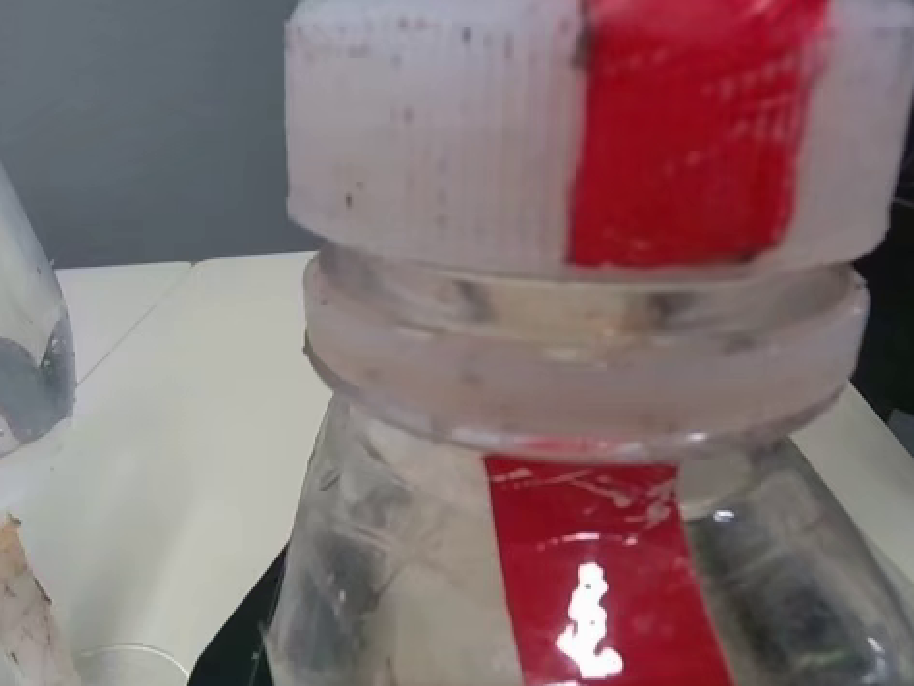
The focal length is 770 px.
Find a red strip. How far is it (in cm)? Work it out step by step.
Location: (704, 62)
Opposite edges: (586, 117), (805, 122)
Size in pixels = √((805 − 586)² + (122 − 117)²) = 219 px
Physical size ≈ 1.6 cm
Distance = focal length × physical size / size in pixels = 770 × 1.6 / 219 = 5.6 cm
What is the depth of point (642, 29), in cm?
5.1
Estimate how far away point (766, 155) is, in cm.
5.5
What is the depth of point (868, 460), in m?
0.323
